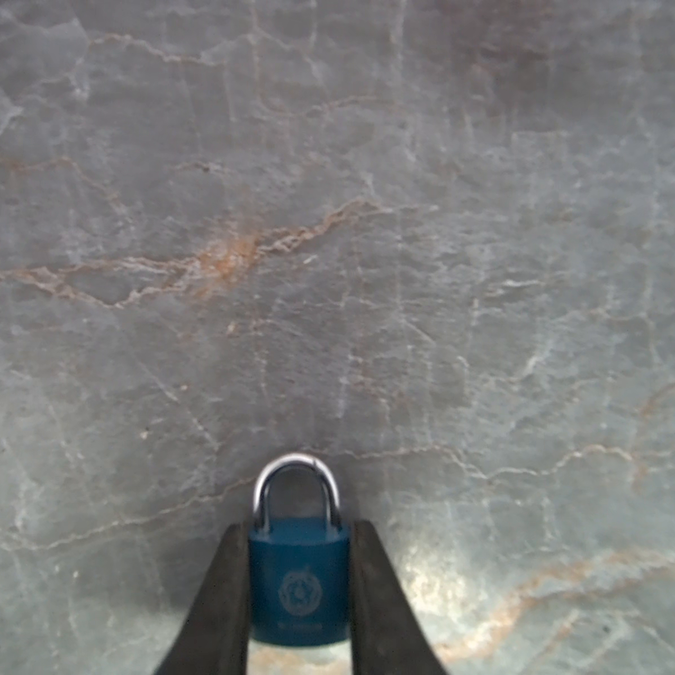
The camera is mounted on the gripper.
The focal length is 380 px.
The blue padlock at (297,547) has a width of 2 centimetres.
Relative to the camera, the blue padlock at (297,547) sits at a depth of 8 centimetres.
